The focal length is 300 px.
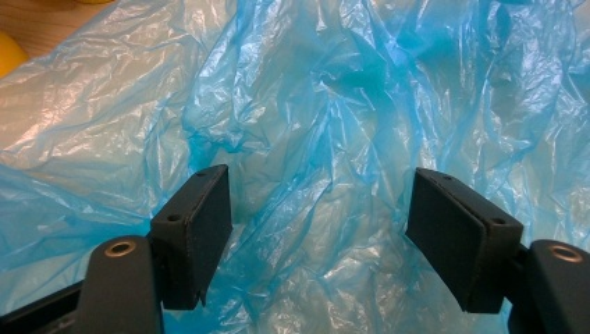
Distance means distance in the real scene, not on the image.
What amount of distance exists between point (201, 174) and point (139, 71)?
0.057 meters

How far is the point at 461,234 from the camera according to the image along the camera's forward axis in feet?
0.240

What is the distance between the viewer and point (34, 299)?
0.077 metres

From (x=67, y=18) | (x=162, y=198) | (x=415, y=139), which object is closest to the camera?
(x=162, y=198)

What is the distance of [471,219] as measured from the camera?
7.0 centimetres

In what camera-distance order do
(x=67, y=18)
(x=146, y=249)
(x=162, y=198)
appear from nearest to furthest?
(x=146, y=249)
(x=162, y=198)
(x=67, y=18)

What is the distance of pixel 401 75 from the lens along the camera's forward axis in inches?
5.27

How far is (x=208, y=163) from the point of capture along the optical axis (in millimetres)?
115

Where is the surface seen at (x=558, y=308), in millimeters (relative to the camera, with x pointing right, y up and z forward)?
(44, -23, 50)

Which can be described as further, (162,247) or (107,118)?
(107,118)

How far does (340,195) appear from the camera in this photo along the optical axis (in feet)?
0.370

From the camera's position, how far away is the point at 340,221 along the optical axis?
108 millimetres

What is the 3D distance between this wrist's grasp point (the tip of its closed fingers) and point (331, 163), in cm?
1.2

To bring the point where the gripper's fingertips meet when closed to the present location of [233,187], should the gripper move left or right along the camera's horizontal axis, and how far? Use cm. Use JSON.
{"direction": "left", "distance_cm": 3.1}

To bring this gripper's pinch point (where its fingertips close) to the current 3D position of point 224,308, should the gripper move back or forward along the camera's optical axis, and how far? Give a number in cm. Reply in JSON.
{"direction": "back", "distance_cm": 1.9}

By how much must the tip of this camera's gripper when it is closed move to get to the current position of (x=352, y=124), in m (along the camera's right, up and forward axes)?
(0.016, 0.024, 0.014)

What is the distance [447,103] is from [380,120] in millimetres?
33

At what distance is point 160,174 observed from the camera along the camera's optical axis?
111 millimetres

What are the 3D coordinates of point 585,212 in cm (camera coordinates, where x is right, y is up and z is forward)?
(11.2, -1.7, 11.6)

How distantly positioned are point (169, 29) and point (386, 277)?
121 mm

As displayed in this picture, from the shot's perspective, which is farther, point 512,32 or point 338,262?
point 512,32

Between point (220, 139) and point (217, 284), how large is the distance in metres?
0.052

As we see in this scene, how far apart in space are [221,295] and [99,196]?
58 millimetres

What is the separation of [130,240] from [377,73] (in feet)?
0.368

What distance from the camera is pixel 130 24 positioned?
0.113 metres

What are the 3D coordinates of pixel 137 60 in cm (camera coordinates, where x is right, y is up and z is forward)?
(-5.9, 4.0, 11.3)

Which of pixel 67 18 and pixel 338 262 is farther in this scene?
pixel 67 18
